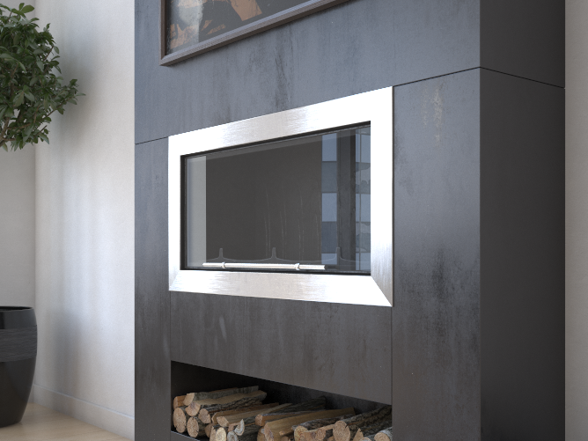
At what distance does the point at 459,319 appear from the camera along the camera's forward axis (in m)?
1.65

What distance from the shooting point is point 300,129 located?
6.78ft

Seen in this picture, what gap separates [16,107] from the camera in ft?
12.7

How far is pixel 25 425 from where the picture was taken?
12.1 ft

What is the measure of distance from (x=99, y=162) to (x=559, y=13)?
2460 millimetres

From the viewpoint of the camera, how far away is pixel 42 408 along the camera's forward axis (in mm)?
4084

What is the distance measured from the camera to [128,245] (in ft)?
11.4

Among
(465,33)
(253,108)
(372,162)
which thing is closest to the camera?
(465,33)

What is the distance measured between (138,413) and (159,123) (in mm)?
1009

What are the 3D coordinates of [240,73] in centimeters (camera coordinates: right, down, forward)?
(-15, -43, 229)

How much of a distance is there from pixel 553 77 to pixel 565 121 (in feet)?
0.35

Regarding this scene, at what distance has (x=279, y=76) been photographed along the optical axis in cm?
215

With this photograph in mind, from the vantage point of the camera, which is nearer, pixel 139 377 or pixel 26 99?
pixel 139 377

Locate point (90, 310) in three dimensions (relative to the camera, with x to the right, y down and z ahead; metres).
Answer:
(-0.99, 0.44, 3.77)

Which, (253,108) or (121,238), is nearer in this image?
(253,108)

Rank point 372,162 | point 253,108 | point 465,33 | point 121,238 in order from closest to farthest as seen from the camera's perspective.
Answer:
1. point 465,33
2. point 372,162
3. point 253,108
4. point 121,238

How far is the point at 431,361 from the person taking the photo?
5.58 ft

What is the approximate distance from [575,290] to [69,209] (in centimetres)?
284

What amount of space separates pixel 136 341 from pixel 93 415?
1144mm

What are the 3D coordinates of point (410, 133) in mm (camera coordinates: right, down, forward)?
(264, -196, 1771)

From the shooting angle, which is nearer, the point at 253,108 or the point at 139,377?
the point at 253,108

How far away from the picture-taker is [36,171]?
4.33m

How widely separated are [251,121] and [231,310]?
21.8 inches
